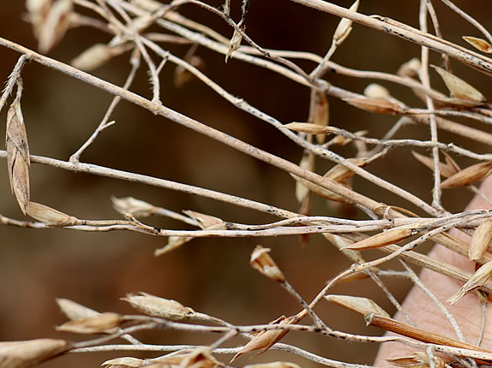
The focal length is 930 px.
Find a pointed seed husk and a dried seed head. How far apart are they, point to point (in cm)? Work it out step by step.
Pointed seed husk: pixel (17, 153), depth ≈ 12.7 cm
Dried seed head: pixel (3, 358), depth ≈ 11.4 cm
Difference in the image plane ≈ 2.5 cm
Depth difference = 12.7 - 11.4 = 1.3 cm
Distance = √(difference in the image plane² + depth difference²) = √(2.5² + 1.3²) = 2.8 cm
